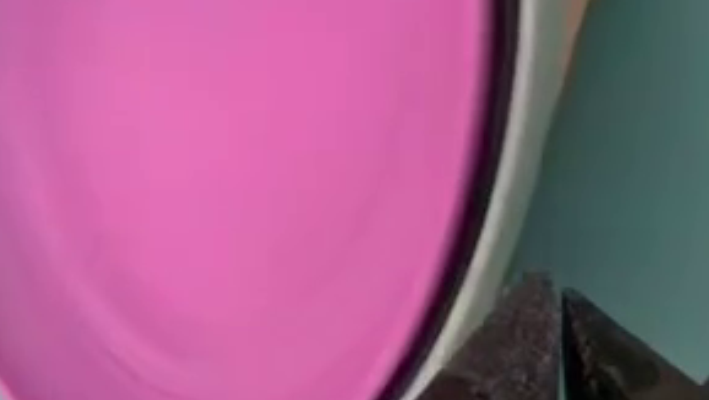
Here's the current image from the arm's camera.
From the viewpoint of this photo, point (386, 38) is 15.1 cm away.
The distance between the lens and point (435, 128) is 14.0 cm.
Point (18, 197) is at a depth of 23.4 cm.
